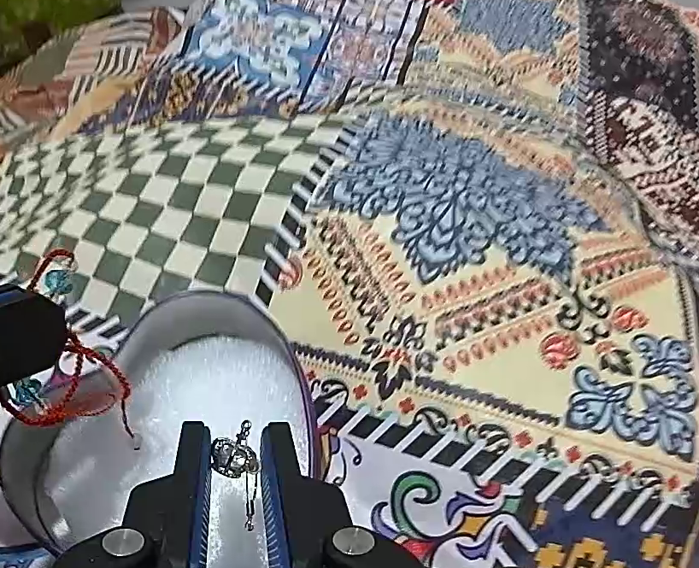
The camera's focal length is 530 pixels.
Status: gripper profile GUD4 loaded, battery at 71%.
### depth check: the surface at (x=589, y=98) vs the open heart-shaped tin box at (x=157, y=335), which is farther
surface at (x=589, y=98)

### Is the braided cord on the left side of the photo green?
No, the cord is red.

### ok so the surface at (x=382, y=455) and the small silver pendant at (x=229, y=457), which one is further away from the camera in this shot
surface at (x=382, y=455)

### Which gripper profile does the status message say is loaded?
Profile GUD4

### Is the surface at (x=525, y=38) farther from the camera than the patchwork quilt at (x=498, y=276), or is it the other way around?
surface at (x=525, y=38)

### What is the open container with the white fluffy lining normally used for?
It is used for storing small items such as jewellery or keepsakes.

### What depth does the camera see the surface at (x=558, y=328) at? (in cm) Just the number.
17.9

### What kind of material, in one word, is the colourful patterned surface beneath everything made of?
Fabric

